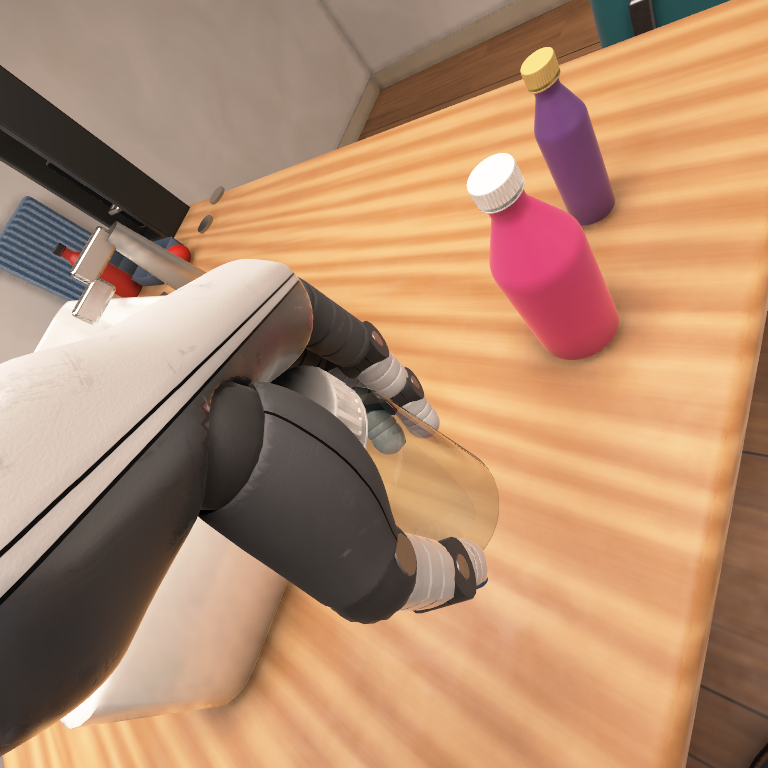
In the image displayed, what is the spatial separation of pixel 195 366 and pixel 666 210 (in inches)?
18.16

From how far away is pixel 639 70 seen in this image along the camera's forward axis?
491mm

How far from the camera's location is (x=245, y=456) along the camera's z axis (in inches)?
3.87

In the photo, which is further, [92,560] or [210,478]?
[210,478]

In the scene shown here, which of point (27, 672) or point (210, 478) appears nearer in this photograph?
point (27, 672)

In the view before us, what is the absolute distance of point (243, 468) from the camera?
99 millimetres

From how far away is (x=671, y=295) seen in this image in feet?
1.22

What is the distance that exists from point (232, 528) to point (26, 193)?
88.83 inches

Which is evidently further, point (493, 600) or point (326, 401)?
point (493, 600)

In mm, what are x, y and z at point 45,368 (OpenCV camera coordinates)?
(-60, -3, 77)

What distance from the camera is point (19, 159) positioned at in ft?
4.00

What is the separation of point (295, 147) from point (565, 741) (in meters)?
2.86

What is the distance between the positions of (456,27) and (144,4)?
1578 mm

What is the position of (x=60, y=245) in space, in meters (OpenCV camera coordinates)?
(-0.862, -0.369, 1.162)

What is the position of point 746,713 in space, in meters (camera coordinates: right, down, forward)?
(0.717, 0.652, 0.863)

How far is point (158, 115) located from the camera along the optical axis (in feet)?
6.63

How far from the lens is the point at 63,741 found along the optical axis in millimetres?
641

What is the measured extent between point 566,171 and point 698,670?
15.58 inches

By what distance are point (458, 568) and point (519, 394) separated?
27.8 centimetres

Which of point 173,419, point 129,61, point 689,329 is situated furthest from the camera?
point 129,61

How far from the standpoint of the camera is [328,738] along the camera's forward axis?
39.9 cm

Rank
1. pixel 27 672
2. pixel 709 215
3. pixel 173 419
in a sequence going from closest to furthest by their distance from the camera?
pixel 27 672 → pixel 173 419 → pixel 709 215

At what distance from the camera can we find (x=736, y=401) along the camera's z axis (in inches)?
12.53
